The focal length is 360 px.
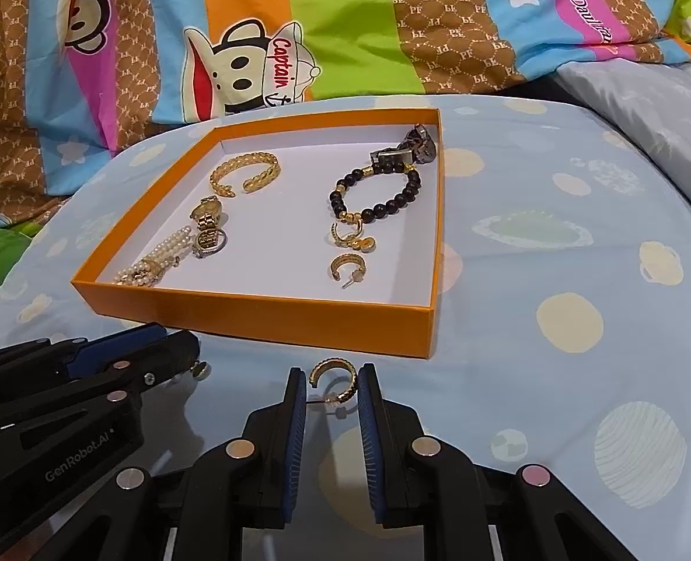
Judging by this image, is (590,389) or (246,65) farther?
(246,65)

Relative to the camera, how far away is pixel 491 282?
6.60 inches

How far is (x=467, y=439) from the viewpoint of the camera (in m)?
0.118

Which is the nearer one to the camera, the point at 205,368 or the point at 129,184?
the point at 205,368

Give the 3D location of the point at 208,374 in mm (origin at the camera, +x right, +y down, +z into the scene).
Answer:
(-64, 44, 156)

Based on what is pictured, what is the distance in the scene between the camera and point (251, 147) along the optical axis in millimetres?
314

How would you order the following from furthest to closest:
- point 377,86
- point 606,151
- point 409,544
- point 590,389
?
point 377,86 > point 606,151 > point 590,389 > point 409,544

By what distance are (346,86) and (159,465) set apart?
0.478 metres

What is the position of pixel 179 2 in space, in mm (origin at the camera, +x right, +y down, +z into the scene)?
(-251, -435, 391)

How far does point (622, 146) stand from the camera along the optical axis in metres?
0.250

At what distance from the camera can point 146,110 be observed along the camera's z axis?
0.478 metres

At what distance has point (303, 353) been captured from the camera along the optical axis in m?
0.155

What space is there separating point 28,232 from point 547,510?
0.743m

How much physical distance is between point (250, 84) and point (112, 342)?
440 mm

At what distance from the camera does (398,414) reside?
0.308ft

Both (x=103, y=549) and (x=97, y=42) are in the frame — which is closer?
(x=103, y=549)

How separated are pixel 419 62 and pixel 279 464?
50.7cm

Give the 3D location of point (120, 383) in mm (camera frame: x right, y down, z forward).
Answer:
(-74, 34, 100)

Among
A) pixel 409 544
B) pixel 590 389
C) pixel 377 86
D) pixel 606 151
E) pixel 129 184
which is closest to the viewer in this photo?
pixel 409 544

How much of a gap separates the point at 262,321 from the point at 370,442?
0.260ft

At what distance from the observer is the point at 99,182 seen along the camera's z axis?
1.218ft

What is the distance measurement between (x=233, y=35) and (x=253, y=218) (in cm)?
39.0

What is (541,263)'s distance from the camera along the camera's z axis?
171 millimetres
